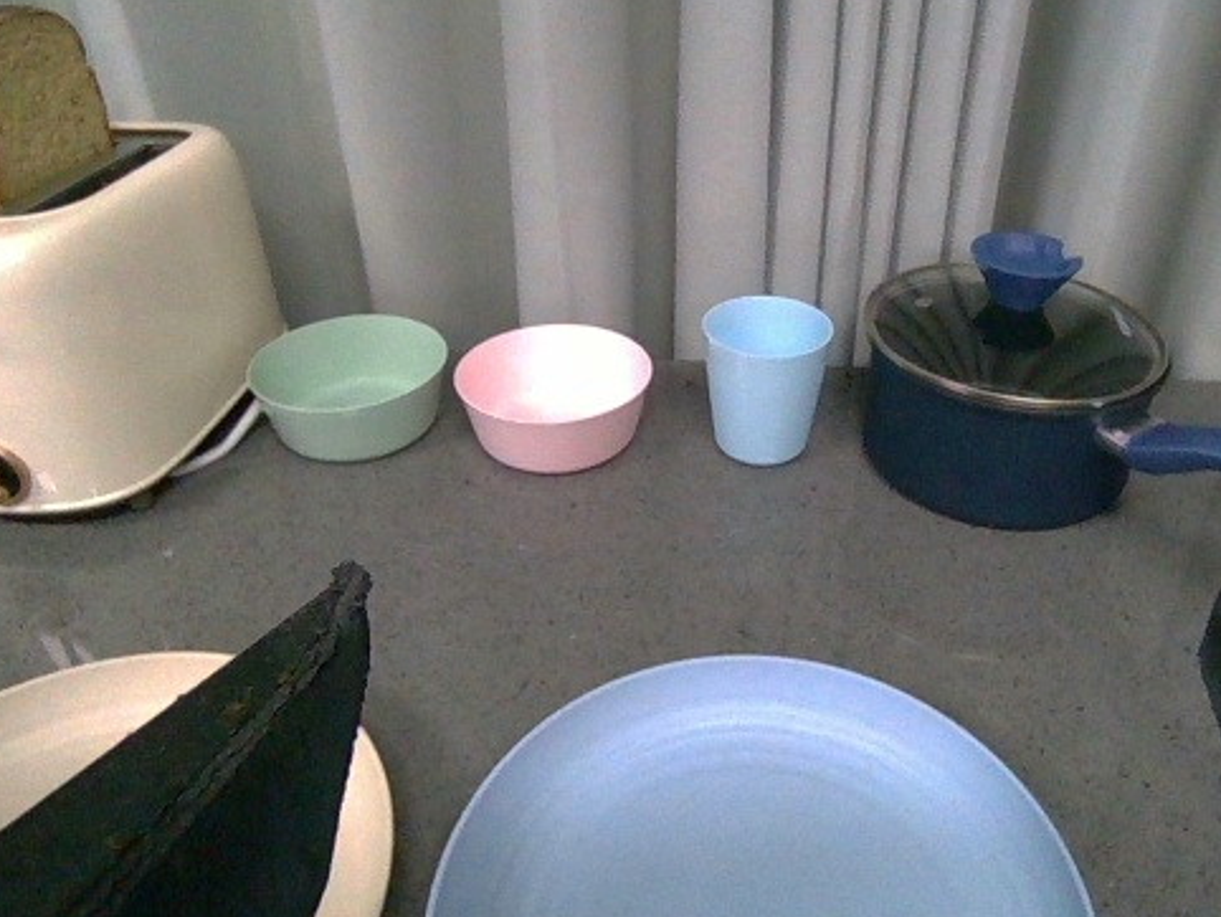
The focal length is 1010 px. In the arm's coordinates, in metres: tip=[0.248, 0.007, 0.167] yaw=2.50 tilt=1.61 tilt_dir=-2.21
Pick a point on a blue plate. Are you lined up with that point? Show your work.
Blue plate: pixel (758, 834)
Spot straight below the gripper: below the image
Gap right in the image ~ 0.010 m
Gap up in the image ~ 0.182 m
Image right, in the arm's axes = (cos(yaw), sin(yaw)) = (cos(2.50), sin(2.50)) = (-0.801, 0.598)
Image up, in the arm's axes = (-sin(yaw), cos(yaw)) = (-0.598, -0.801)
Move = gap right * image right + gap up * image up = 0.010 * (-0.801, 0.598) + 0.182 * (-0.598, -0.801) = (-0.117, -0.140) m
Goal = tip + move = (0.248, 0.007) + (-0.117, -0.140) = (0.131, -0.133) m
Length of the move = sqrt((-0.117)**2 + (-0.140)**2) = 0.182 m
Lined up (within 0.02 m)? 0.182 >= 0.02, so no
